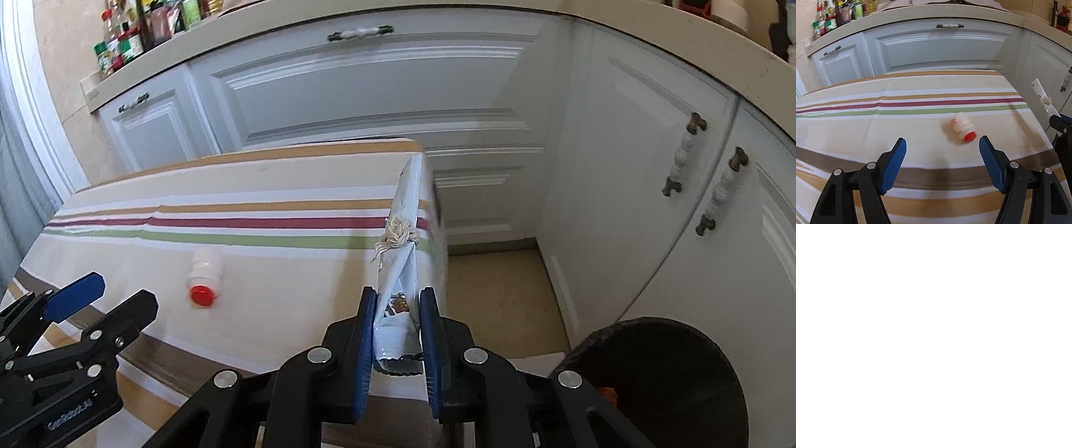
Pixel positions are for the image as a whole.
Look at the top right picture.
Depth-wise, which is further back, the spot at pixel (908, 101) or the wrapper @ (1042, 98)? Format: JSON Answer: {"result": "spot at pixel (908, 101)"}
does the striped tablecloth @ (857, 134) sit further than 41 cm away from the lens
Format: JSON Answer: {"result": false}
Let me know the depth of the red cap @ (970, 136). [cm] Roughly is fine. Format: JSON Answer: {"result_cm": 16}
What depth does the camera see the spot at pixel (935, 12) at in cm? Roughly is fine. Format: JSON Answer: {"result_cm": 40}
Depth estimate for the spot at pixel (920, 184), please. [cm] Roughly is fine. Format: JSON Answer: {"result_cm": 13}
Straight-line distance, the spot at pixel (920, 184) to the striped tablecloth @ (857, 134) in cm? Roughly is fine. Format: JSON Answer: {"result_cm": 13}
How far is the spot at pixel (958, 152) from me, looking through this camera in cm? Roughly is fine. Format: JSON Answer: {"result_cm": 16}
